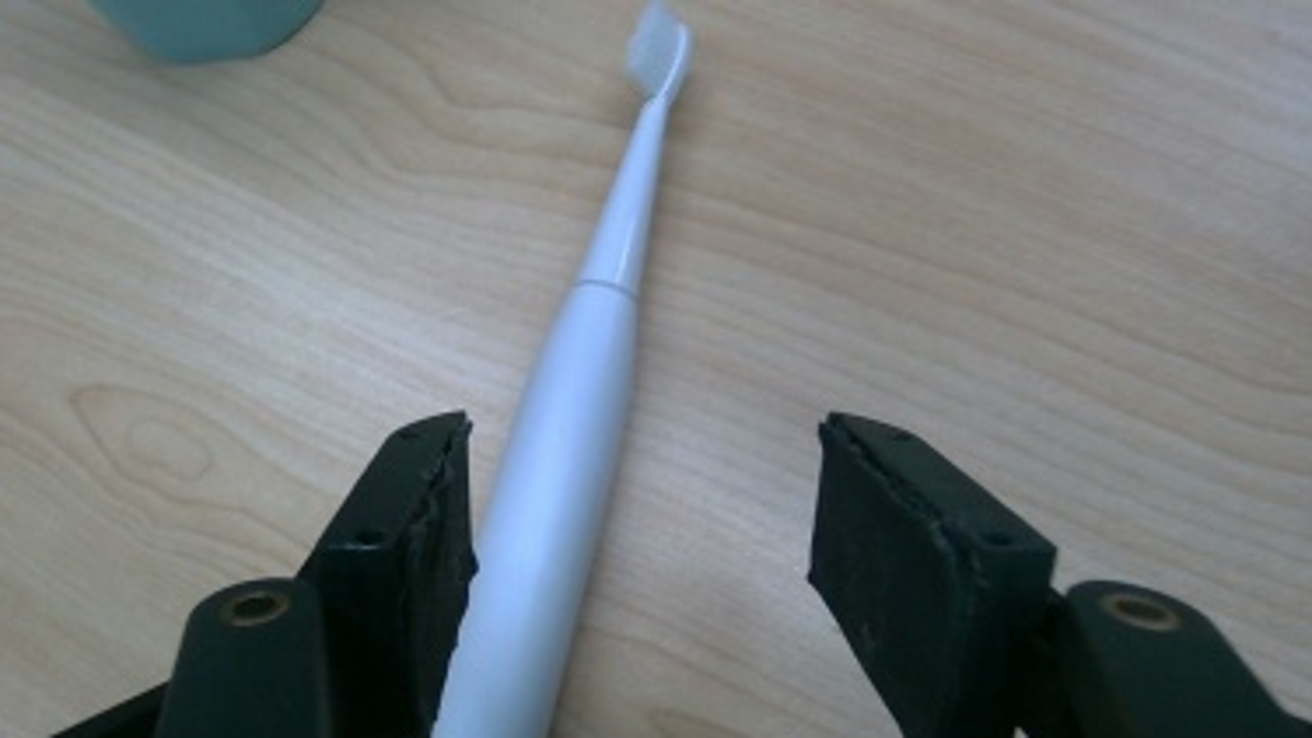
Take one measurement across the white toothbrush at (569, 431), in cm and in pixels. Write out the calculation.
True span: about 2.3 cm
Opposite edges: (516, 416), (617, 446)
Span in pixels = sqrt((617 - 516)^2 + (446 - 416)^2) = 105 px
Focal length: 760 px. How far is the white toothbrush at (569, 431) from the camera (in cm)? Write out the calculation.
Distance from the camera = focal length * true span / span in pixels = 760 * 2.3 / 105 = 16.6 cm
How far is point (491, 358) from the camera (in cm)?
18.9
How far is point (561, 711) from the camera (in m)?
0.162
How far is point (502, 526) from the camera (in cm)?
15.6
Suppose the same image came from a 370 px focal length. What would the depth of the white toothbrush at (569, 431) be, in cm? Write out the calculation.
Distance from the camera = focal length * true span / span in pixels = 370 * 2.3 / 105 = 8.1 cm
